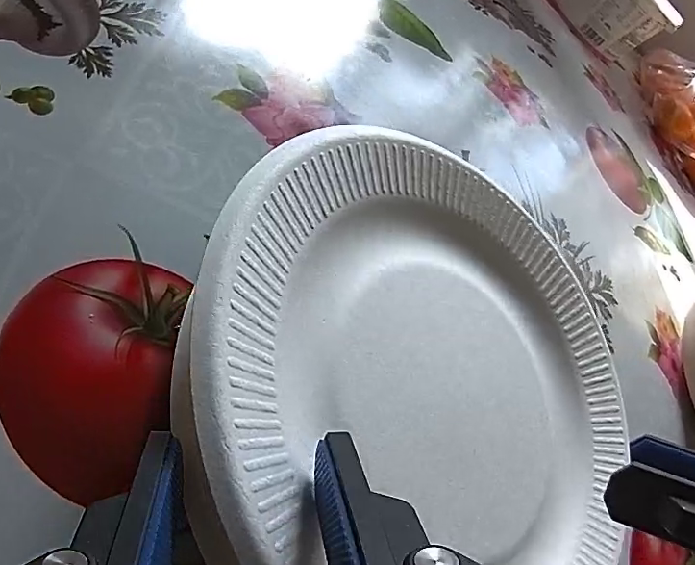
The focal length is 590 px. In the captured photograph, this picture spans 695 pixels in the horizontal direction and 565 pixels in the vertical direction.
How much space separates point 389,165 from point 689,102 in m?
0.45

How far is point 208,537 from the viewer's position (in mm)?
106

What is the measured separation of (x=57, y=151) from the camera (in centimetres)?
15.3

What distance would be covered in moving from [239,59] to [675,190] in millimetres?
398

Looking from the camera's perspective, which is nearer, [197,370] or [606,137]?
[197,370]

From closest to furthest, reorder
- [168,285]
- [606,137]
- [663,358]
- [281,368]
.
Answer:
[281,368] → [168,285] → [663,358] → [606,137]

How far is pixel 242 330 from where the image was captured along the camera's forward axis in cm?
12.1

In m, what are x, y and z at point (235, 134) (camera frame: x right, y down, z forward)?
(-0.037, -0.050, 0.193)

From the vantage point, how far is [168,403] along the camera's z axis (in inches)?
5.52

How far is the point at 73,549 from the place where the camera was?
0.246ft

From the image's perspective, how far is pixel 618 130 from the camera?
42.1 centimetres

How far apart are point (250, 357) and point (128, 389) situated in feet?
0.12

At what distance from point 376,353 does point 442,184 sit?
6.1 centimetres

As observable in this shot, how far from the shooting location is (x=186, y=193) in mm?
171

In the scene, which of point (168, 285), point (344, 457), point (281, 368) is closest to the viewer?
point (344, 457)

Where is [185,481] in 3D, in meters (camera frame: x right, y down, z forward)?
(-0.032, 0.040, 0.110)

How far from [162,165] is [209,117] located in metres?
0.03

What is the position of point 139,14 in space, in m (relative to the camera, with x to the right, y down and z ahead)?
(-0.074, -0.102, 0.196)

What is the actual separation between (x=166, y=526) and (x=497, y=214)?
146mm

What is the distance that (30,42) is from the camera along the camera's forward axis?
0.537 feet

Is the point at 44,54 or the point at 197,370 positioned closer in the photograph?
the point at 197,370

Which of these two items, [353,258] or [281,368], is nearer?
[281,368]

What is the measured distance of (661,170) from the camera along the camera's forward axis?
446 millimetres
